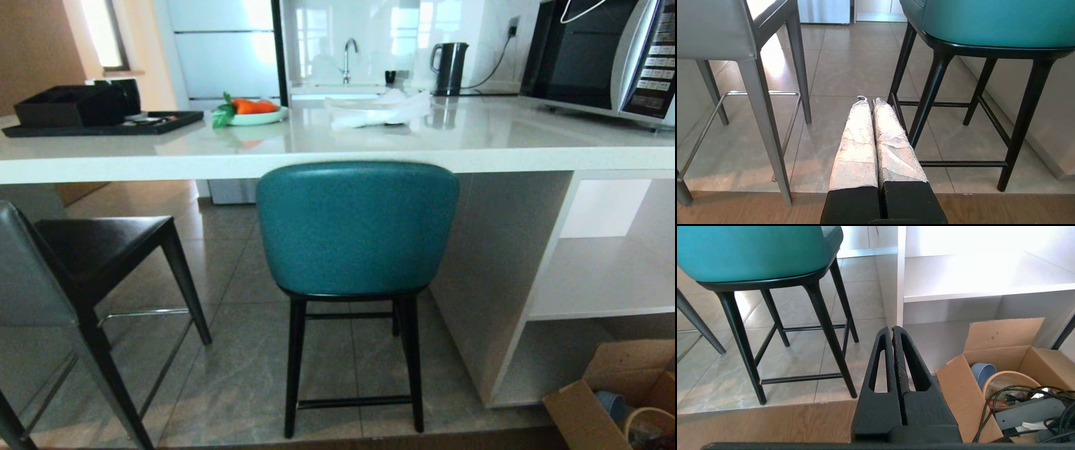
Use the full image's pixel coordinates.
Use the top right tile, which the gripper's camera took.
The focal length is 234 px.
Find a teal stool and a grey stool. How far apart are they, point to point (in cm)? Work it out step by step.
Teal stool: pixel (997, 15), depth ~ 44.7 cm
Grey stool: pixel (683, 20), depth ~ 41.3 cm
Gap in the image plane ~ 58.5 cm
Depth gap = 44.7 - 41.3 = 3.4 cm
Straight-line distance = sqrt(gap in the image plane**2 + depth gap**2) = sqrt(58.5**2 + 3.4**2) = 58.6 cm
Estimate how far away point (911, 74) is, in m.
1.499
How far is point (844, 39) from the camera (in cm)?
189.0
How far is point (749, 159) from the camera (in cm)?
94.4
